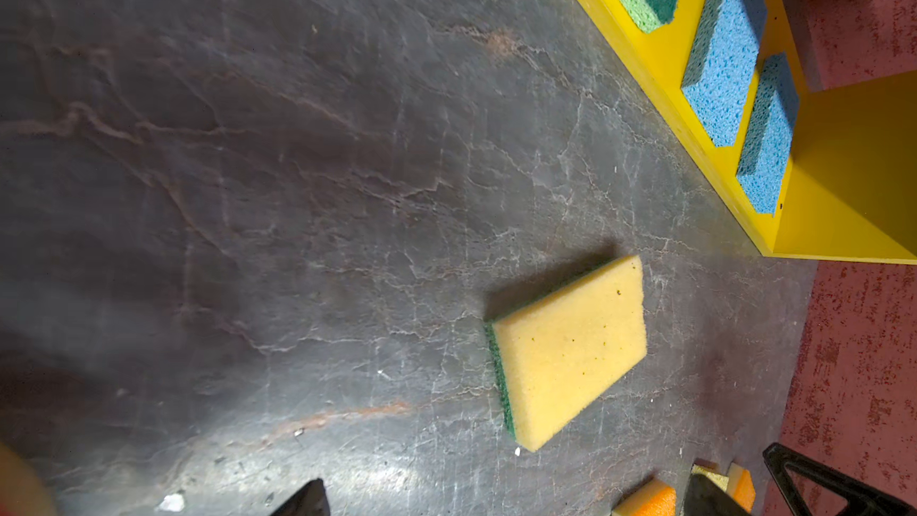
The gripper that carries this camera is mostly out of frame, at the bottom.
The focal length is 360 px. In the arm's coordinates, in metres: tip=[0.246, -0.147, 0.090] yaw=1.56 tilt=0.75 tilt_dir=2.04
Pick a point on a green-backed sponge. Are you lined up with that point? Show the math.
Green-backed sponge: pixel (568, 351)
Going straight down, the gripper lands at: (382, 394)
Error right in the image ≈ 0.099 m
Error up in the image ≈ 0.003 m
Image right, in the arm's axes = (cos(yaw), sin(yaw)) = (cos(1.56), sin(1.56)) = (0.011, 1.000)
Image up, in the arm's axes = (-sin(yaw), cos(yaw)) = (-1.000, 0.011)
Move = error right × image right + error up × image up = 0.099 × (0.011, 1.000) + 0.003 × (-1.000, 0.011) = (-0.002, 0.099) m
New position = tip + move = (0.246, -0.147) + (-0.002, 0.099) = (0.244, -0.048) m
Length of the move = √((-0.002)² + 0.099²) = 0.099 m
Lined up (within 0.02 m)? 0.099 ≥ 0.02, so no
